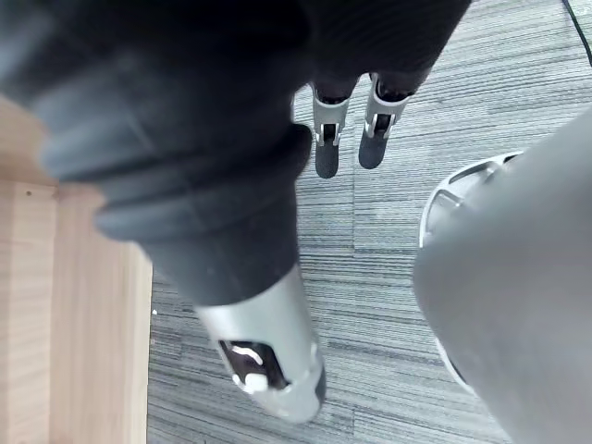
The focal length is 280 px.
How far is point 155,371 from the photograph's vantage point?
2.643ft

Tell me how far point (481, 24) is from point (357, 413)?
0.773 metres

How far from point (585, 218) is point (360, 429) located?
24.40 inches

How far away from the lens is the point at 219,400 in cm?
71.3

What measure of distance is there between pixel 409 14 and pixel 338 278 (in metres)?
0.554

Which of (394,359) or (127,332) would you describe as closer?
(394,359)

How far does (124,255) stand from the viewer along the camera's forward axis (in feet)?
2.514

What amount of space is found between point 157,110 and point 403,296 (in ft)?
1.866

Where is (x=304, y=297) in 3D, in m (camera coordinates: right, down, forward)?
(0.005, 0.017, 0.075)

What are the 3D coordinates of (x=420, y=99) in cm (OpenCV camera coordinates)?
(25.1, -25.3, 53.0)

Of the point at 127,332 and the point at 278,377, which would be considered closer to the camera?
the point at 278,377

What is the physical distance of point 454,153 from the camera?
1.663 ft

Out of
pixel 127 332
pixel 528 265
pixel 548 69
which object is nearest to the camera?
pixel 528 265

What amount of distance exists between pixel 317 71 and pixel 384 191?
52.3 centimetres

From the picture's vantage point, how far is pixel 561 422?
0.404 ft

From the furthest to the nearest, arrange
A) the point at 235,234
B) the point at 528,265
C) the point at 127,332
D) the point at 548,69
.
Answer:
the point at 127,332 > the point at 548,69 > the point at 528,265 > the point at 235,234

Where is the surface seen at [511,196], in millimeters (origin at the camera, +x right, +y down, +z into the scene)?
(106, -17, 132)

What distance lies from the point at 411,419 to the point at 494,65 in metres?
0.663

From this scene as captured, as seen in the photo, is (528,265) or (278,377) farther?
(528,265)

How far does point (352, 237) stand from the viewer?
0.580 m

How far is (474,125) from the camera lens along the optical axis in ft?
1.624

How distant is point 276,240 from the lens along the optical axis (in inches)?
2.39

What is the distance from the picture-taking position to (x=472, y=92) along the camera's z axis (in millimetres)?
498
